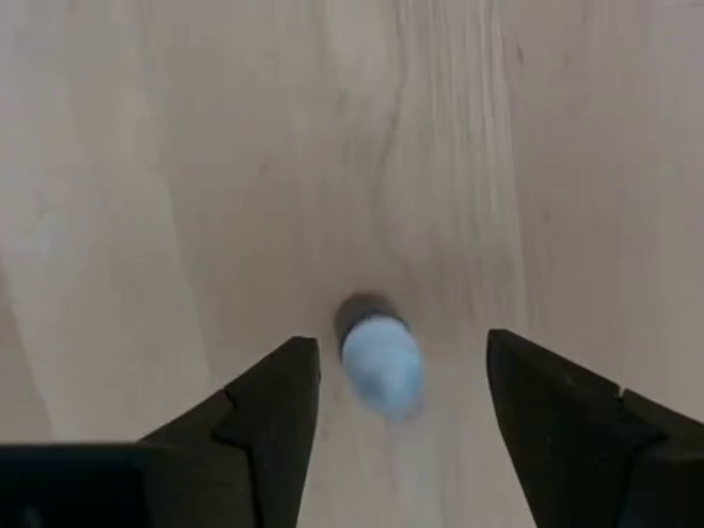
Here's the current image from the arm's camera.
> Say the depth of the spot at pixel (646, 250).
5.2 inches
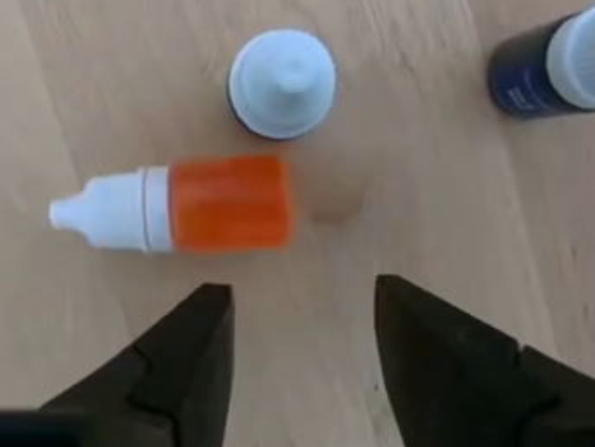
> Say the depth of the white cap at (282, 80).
3.1 inches
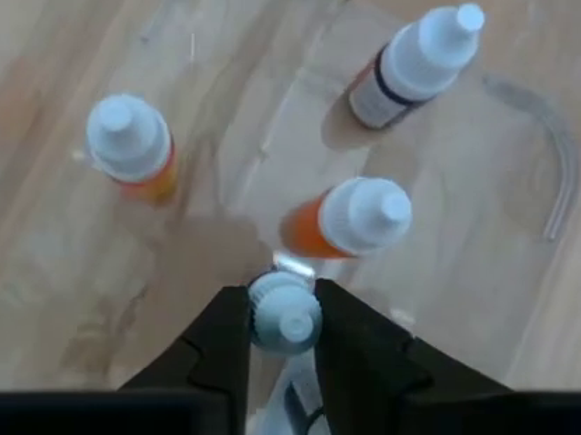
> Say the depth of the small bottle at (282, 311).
3.5 inches
